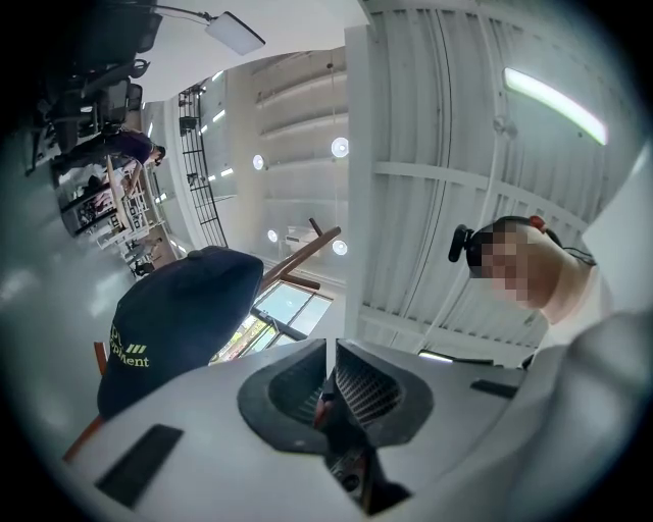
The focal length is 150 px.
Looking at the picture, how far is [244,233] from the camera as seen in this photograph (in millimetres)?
6601

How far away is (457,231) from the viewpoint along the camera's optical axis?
0.306m

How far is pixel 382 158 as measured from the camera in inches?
50.01

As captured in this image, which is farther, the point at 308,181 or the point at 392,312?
the point at 308,181

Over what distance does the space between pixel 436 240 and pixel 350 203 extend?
100.8cm

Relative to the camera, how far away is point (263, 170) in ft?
19.064

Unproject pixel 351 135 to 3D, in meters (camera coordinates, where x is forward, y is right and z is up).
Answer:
(1.123, 0.193, 1.140)

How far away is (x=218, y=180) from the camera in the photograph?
17.588 ft

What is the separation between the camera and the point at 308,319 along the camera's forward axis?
16.215ft

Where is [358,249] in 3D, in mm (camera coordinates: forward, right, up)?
(1681, 321, 154)

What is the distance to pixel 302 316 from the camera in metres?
5.057

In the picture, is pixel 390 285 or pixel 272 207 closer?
pixel 390 285

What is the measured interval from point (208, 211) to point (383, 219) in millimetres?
6312

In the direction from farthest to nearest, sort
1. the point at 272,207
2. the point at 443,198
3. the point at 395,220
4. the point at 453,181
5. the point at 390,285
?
the point at 272,207, the point at 390,285, the point at 395,220, the point at 443,198, the point at 453,181

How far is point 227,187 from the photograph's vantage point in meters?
5.658

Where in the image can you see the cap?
(180, 316)

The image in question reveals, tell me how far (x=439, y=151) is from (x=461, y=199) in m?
0.504

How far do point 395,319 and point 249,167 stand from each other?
301.33 inches
